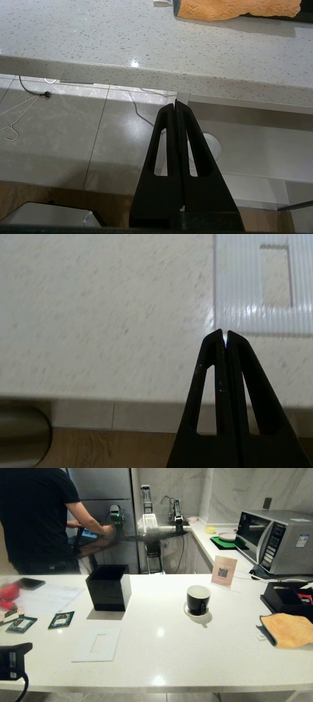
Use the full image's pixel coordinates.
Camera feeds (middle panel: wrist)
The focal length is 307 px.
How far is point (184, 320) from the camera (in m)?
0.29
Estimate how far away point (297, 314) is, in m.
0.30
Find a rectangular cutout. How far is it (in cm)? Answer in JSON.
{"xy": [277, 278], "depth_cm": 31.1}
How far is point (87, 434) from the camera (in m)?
1.07
